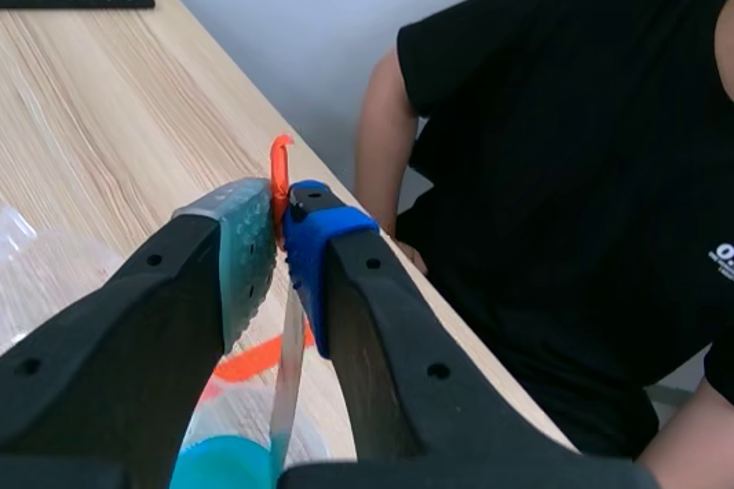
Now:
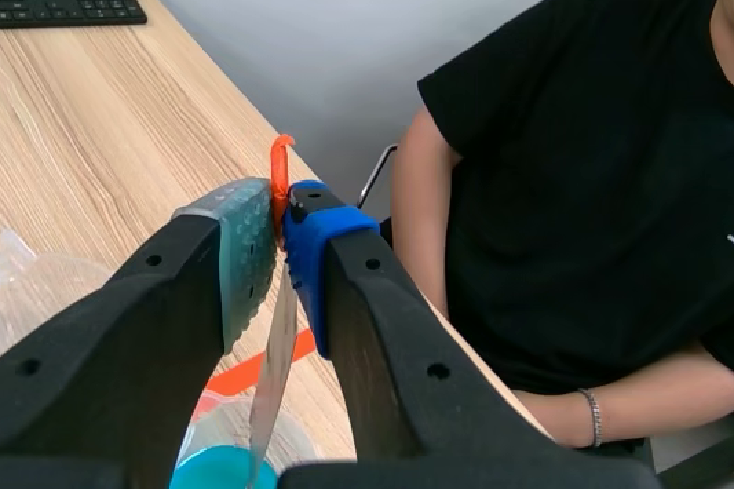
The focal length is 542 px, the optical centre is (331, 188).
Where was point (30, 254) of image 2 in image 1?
[30, 232]
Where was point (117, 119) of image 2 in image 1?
[123, 102]
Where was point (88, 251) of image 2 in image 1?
[89, 230]
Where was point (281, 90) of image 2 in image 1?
[289, 80]
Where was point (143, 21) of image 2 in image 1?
[151, 6]
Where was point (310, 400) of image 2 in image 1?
[316, 391]
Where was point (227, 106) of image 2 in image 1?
[235, 93]
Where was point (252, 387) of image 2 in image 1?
[257, 377]
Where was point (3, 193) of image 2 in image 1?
[5, 174]
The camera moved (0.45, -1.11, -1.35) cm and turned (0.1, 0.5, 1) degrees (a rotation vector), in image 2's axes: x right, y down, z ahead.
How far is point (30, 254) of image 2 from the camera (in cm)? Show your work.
Same point in image 1: (30, 232)
Lens distortion: small
Without the rotation = (30, 232) rotated by (-0.1, -0.5, -1) degrees = (25, 238)
Disparity in y = 238 − 254 = -16 px
Pixels from centre = 238 − 188 = 50 px
Depth = (focal length × move down − pixels from centre × move ahead) / disparity = (542 × (-1.11) − 50 × (-1.35)) / (-16) = (-601.62 − (-67.5)) / (-16) = -534.12 / (-16) = 33.4 cm
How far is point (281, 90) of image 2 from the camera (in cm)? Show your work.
Same point in image 1: (289, 80)
Lens distortion: small
Without the rotation = (289, 80) rotated by (-0.1, -0.5, -1) degrees = (282, 82)
Disparity in y = 82 − 90 = -8 px, too small to triangulate
Depth by eye ≈ 93.4 cm
